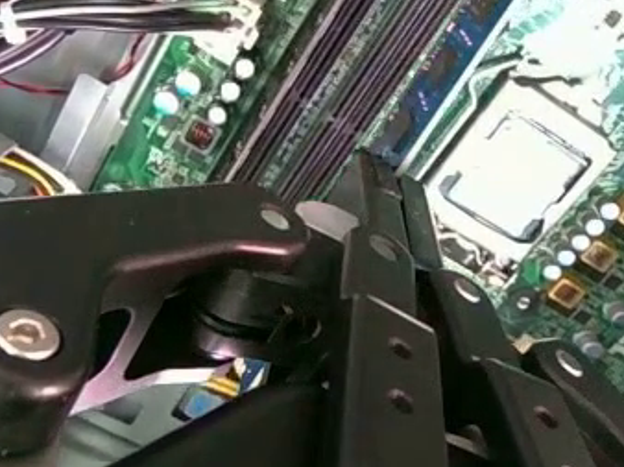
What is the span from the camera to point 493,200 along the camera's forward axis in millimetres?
248

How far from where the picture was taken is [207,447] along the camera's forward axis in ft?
0.248

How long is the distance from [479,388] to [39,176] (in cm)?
17.7

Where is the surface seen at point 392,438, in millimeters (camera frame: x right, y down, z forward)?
(9, 22, 78)

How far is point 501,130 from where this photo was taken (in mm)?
236

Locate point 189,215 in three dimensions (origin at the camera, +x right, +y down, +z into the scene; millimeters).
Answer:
(-18, -3, 108)

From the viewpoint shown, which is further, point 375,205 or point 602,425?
point 375,205

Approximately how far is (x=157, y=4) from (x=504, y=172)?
124 mm

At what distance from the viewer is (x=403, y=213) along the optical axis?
0.153m

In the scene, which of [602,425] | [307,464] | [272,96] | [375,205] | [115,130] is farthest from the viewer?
[115,130]

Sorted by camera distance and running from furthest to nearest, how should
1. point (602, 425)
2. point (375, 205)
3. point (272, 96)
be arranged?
1. point (272, 96)
2. point (375, 205)
3. point (602, 425)

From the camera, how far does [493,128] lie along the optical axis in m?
0.236

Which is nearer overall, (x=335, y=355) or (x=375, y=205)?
(x=335, y=355)

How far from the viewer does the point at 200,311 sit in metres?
0.113

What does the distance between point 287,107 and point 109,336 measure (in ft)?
0.479

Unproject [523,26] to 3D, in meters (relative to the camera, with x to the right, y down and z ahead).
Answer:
(0.065, -0.064, 0.226)

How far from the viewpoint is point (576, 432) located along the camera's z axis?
0.095 metres

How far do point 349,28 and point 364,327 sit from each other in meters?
0.148

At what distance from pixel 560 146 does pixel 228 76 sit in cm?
10.9

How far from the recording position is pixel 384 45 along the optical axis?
227 mm

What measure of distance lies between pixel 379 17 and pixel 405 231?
0.333ft

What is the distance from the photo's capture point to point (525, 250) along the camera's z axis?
0.256m

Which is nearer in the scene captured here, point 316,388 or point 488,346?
point 316,388
